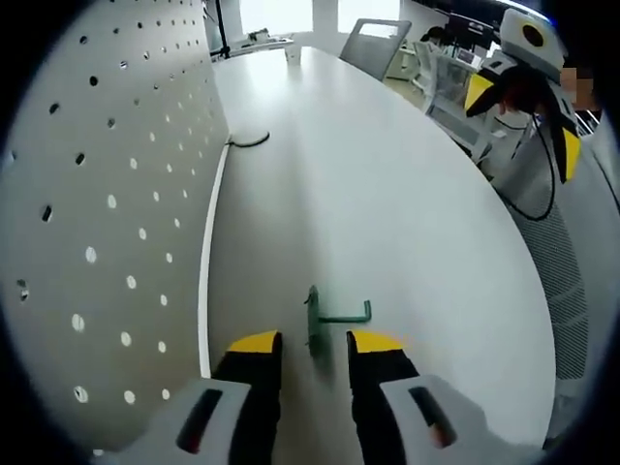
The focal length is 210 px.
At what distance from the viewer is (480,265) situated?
5.63 inches

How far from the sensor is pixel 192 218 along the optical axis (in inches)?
5.33

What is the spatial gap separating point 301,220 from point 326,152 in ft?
0.335

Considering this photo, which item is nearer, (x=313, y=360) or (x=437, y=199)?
(x=313, y=360)

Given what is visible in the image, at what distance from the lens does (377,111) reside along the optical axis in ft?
0.974

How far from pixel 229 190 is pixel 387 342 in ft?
0.628

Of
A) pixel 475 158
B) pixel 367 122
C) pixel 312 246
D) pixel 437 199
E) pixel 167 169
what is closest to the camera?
pixel 167 169

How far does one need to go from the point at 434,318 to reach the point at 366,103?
0.369 meters

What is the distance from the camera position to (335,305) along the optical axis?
134 millimetres

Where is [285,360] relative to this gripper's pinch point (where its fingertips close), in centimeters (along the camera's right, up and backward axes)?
(-1.5, -2.9, 1.1)

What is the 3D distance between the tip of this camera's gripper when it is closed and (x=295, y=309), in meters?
0.013

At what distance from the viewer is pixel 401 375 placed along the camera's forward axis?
62 mm

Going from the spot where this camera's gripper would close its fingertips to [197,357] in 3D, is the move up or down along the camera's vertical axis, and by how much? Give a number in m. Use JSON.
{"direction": "down", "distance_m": 0.028}

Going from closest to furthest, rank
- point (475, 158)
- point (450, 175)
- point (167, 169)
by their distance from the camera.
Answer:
point (167, 169)
point (450, 175)
point (475, 158)

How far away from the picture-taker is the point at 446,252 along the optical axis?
0.500 feet

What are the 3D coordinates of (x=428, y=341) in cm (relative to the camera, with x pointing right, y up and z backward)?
(8.2, -7.4, -11.5)

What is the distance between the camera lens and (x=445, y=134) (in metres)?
0.271

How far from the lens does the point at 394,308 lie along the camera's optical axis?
0.131 metres

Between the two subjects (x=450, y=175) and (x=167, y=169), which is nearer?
(x=167, y=169)

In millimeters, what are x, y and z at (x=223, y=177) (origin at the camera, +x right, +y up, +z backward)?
(-99, 66, -206)

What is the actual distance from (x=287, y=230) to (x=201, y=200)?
7.9cm

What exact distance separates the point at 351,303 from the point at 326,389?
0.062m

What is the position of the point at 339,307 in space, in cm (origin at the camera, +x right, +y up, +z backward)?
(1.8, -4.8, -13.3)

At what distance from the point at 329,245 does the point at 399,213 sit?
0.073 m

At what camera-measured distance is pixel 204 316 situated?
0.126 m

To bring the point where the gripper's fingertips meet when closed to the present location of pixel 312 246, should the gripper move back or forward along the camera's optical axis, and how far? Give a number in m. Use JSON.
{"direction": "forward", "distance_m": 0.034}

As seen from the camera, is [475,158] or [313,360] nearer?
[313,360]
